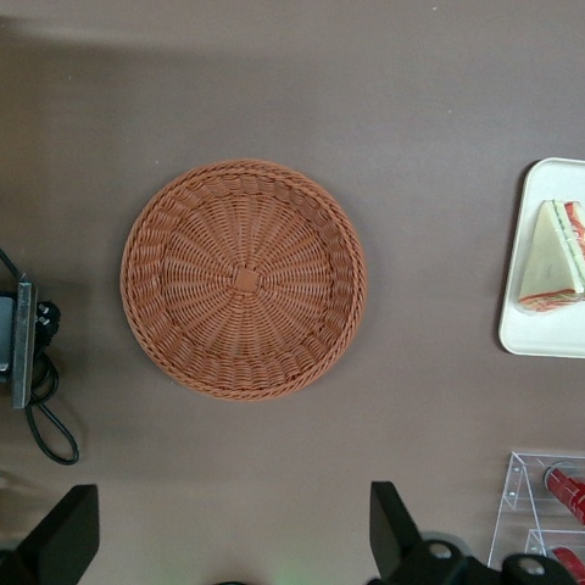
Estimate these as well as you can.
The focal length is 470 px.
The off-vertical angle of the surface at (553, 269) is 2 deg.
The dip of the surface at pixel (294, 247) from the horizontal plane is 1 deg.
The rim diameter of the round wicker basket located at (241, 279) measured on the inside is 27 centimeters.
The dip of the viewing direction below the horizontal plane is 78 deg.
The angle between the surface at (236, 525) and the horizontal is 0 deg.
